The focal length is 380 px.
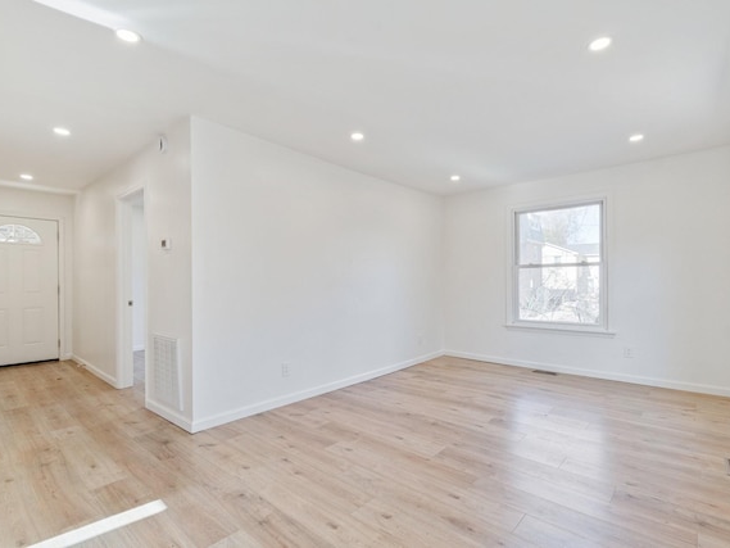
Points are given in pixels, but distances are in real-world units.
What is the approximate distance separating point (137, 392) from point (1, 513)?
220cm

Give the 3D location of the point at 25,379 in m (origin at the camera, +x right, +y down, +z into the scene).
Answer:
(-4.13, 1.28, 4.73)

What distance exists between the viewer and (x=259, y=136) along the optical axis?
3.48 metres

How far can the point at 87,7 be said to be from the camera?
6.08 ft

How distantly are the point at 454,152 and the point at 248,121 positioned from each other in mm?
2035

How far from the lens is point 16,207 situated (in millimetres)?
5463

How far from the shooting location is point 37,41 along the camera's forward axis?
2109 millimetres

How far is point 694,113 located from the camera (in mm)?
2992

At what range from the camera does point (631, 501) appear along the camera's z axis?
6.68ft

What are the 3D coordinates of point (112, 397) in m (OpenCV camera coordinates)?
(-2.61, 1.27, 4.00)

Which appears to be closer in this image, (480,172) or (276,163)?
(276,163)

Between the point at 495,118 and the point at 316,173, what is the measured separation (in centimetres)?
187

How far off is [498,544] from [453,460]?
81 centimetres

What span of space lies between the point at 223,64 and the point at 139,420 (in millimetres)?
2937

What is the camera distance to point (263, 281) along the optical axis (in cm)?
356

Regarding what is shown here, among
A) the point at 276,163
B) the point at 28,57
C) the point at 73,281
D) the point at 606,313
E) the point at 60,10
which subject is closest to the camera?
the point at 60,10

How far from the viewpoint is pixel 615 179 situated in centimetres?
439

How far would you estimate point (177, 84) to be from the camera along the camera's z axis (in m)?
2.57

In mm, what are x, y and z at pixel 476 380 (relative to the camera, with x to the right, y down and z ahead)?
(1321, 1256, 4475)

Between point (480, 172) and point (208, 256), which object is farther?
point (480, 172)

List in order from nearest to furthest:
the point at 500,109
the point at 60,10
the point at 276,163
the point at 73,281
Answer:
the point at 60,10 → the point at 500,109 → the point at 276,163 → the point at 73,281

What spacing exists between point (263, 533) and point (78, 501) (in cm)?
112

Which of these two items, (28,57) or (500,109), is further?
(500,109)
